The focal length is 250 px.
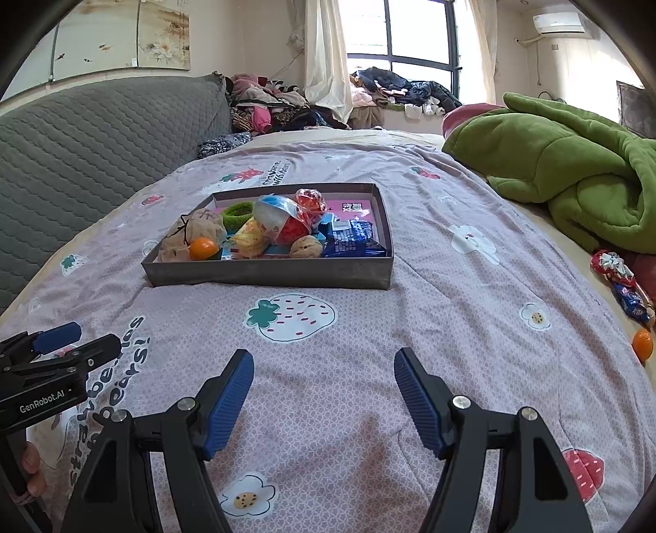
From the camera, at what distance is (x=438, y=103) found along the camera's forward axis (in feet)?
6.501

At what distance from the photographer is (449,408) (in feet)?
0.230

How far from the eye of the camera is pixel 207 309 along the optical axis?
224 millimetres

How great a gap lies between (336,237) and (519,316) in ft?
0.666

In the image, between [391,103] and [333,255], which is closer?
[333,255]

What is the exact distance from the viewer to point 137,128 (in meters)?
0.667

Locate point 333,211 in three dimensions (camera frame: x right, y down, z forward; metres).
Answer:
(0.012, -0.115, 0.373)

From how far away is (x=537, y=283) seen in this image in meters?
0.210

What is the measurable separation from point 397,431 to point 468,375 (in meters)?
0.065

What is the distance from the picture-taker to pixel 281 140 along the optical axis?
115.9 cm

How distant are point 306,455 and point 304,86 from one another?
2.670 metres

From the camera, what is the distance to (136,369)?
16.8 centimetres

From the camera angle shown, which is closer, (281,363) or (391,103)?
(281,363)

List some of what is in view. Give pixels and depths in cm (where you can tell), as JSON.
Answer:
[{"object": "grey quilted headboard cover", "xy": [82, 156]}, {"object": "fluffy green blanket", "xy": [574, 172]}, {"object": "shiny blue foil snack packet", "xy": [353, 240], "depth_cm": 25.8}]

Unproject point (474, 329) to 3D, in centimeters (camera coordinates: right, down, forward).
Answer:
(12.2, 3.5, 17.8)

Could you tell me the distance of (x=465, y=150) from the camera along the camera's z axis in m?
0.579

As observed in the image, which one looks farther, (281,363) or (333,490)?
(281,363)
